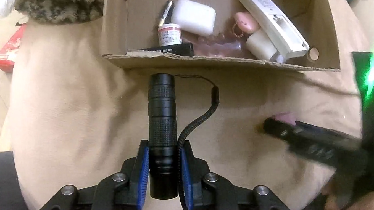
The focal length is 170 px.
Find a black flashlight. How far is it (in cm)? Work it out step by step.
Location: (162, 116)
Edge pixels: (149, 136), (177, 135)
Span in pixels = sqrt((177 - 149)^2 + (136 - 135)^2) = 28 px
True span ≈ 1.9 cm
Depth = focal length * true span / span in pixels = 170 * 1.9 / 28 = 11.5 cm
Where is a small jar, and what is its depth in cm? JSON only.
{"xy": [168, 34], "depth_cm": 17.2}
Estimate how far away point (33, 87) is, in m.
0.202
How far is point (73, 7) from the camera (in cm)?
17.5
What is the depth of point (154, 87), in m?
0.117
